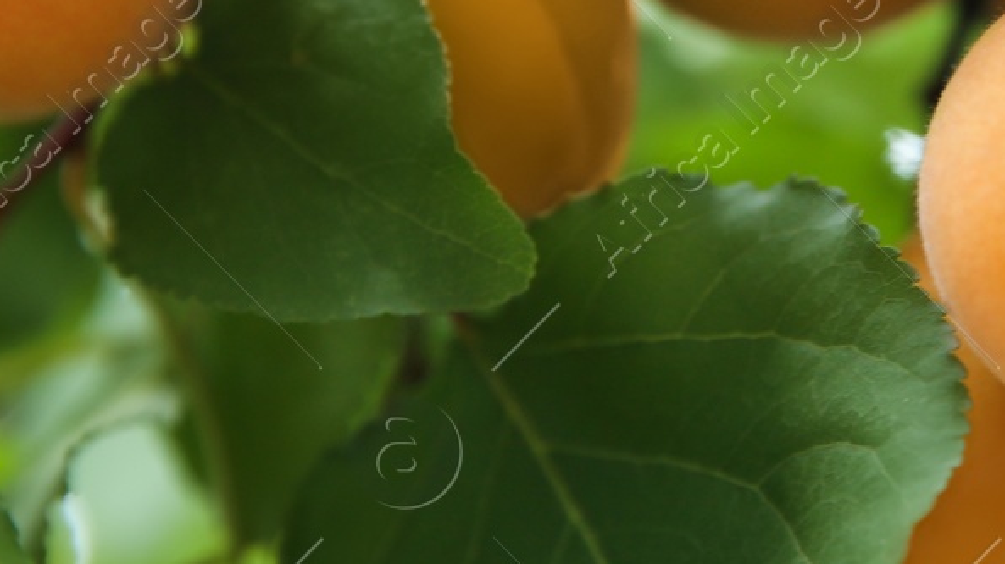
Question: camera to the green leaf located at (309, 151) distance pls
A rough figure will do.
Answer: Around 27 cm

